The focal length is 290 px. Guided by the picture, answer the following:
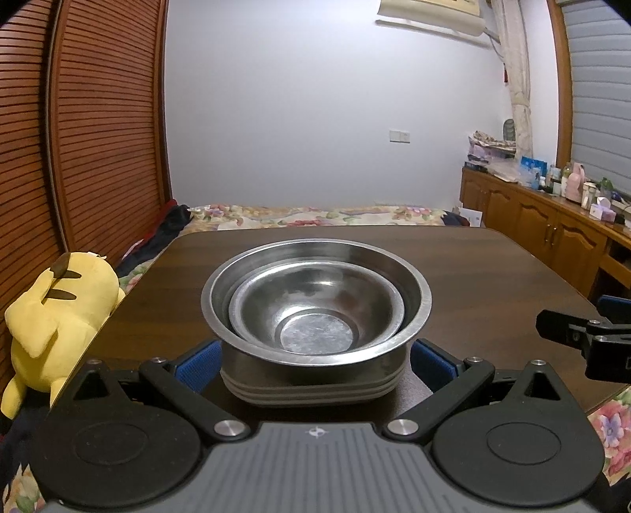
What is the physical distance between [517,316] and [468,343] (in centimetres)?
10.0

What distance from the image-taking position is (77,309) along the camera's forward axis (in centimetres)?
51.4

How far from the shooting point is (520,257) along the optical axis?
457 mm

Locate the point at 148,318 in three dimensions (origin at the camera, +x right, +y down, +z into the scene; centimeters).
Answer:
(-20.5, 5.4, 30.7)

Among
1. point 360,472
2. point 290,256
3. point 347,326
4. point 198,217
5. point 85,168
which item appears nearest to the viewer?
point 360,472

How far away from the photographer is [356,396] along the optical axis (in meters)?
0.198

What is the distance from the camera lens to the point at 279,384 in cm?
18.6

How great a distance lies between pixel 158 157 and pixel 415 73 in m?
1.990

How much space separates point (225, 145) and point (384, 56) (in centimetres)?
145.5

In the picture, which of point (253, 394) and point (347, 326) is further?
point (347, 326)

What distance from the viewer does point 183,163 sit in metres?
2.119

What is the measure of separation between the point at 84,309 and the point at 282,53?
7.108 feet

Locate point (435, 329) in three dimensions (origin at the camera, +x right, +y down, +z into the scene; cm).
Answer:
(12.2, 6.0, 29.1)

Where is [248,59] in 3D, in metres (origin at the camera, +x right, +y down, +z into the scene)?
(-0.545, -1.640, 1.765)

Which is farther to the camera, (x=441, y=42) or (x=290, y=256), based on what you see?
(x=441, y=42)

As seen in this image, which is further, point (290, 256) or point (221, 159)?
point (221, 159)

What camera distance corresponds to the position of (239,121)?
200.1cm

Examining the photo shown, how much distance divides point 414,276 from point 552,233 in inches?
61.89

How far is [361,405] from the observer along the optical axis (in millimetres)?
212

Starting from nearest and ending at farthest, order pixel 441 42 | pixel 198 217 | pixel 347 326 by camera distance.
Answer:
pixel 347 326, pixel 198 217, pixel 441 42

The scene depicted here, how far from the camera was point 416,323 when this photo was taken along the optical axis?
180 millimetres

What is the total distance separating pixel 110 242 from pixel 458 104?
8.445 feet

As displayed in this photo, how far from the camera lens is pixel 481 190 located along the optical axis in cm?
195.9
